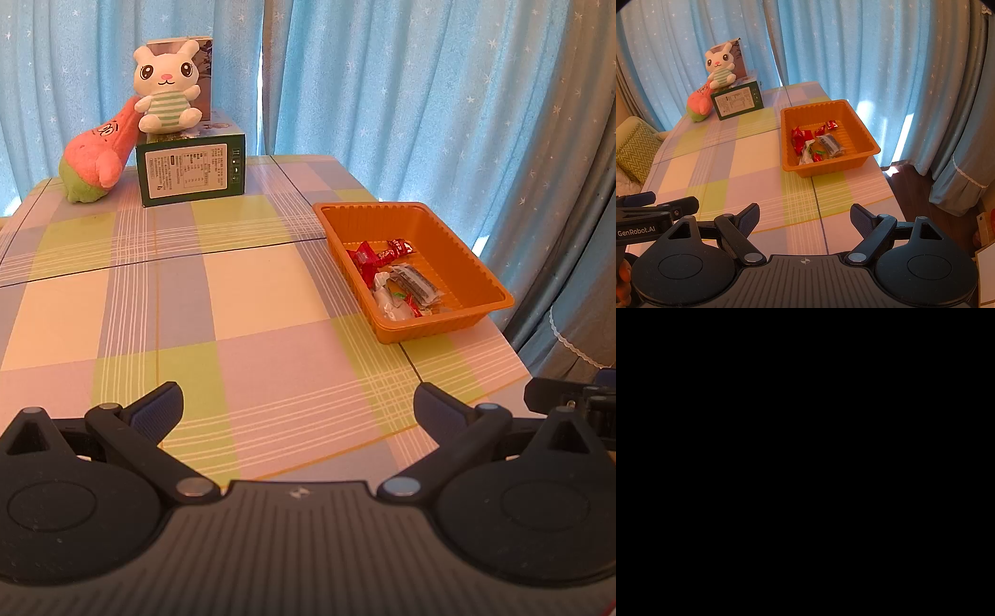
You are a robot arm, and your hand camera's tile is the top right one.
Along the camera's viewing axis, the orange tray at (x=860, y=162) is 40 cm out.
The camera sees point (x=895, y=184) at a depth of 125 cm.
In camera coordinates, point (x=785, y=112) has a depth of 54 cm.
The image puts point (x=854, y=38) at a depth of 70 cm.
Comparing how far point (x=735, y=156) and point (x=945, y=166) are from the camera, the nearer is point (x=735, y=156).
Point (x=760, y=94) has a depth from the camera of 67 cm.
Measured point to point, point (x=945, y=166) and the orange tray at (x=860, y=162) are 112 cm apart.
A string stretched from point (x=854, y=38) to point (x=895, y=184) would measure 106 cm.
